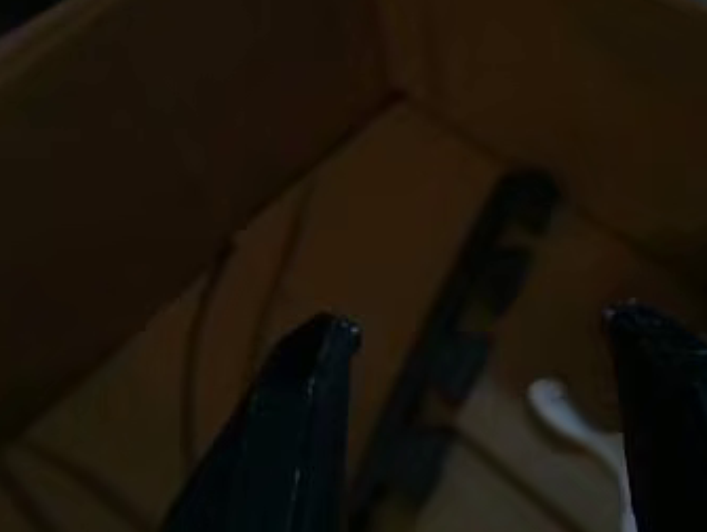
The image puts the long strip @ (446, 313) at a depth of 40.2 centimetres.
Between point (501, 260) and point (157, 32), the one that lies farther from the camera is point (501, 260).
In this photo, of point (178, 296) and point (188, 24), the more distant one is point (178, 296).
